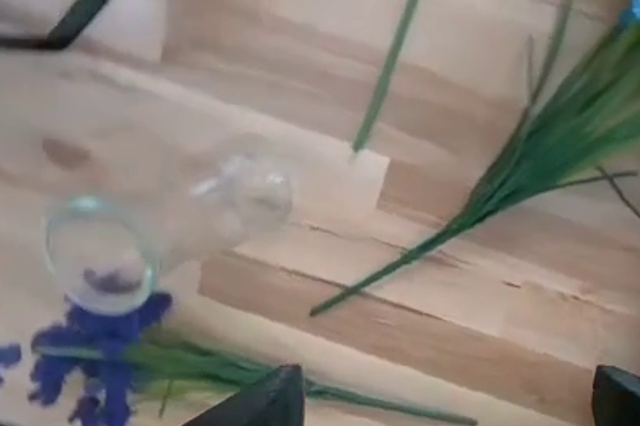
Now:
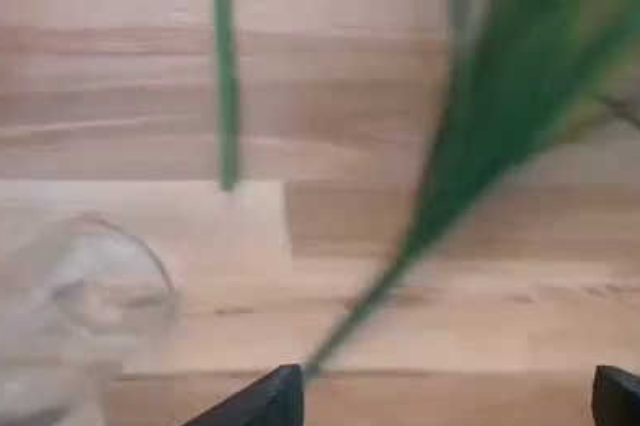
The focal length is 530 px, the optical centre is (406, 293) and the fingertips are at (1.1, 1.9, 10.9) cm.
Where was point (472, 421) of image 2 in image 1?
[450, 362]
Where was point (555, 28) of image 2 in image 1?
[585, 118]
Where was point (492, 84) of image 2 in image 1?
[540, 141]
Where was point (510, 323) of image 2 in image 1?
[499, 299]
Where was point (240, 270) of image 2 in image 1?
[339, 204]
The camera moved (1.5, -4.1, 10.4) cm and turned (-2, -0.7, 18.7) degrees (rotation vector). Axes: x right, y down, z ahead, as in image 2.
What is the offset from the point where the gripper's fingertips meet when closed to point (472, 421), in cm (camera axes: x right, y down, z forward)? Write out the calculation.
Match in image 1: (450, 362)
Lens distortion: small
With the camera's turn undone = (450, 362) rotated by (2, 0.7, -18.7) degrees = (473, 325)
Disparity in y = 325 - 421 = -96 px
Pixels from centre = 325 - 293 = 32 px
Depth = (focal length · move down - pixels from centre · move ahead) / disparity = (530 · (-4.1) - 32 · 10.4) / (-96) = (-2173 - 332.8) / (-96) = -2505.8 / (-96) = 26.1 cm
Right of the camera = (x - centre x) · depth / focal length = (472 - 406) · 26.1 / 530 = 3.3 cm
Down from the camera = (y - centre y) · depth / focal length = (421 - 293) · 26.1 / 530 = 6.3 cm
From the fingertips = (right, down, depth) - fingertips = (3.3, 6.3, 26.1) - (1.1, 1.9, 10.9) = (2.2, 4.4, 15.2) cm
Would the fingertips close on that exact spot? no
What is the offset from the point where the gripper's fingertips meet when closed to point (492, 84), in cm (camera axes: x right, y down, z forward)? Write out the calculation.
Match in image 1: (540, 141)
Lens distortion: small
With the camera's turn undone = (540, 141) rotated by (2, 0.7, -18.7) degrees = (489, 84)
Disparity in x = 489 - 492 = -3 px, too small to triangulate
Estimated depth ≈ 18.5 cm
Right of the camera = (x - centre x) · depth / focal length = (492 - 406) · 18.5 / 530 = 3.0 cm
Down from the camera = (y - centre y) · depth / focal length = (84 - 293) · 18.5 / 530 = -7.3 cm
From the fingertips = (right, down, depth) - fingertips = (3.0, -7.3, 18.5) - (1.1, 1.9, 10.9) = (1.9, -9.2, 7.6) cm
Would the fingertips close on that exact spot? no
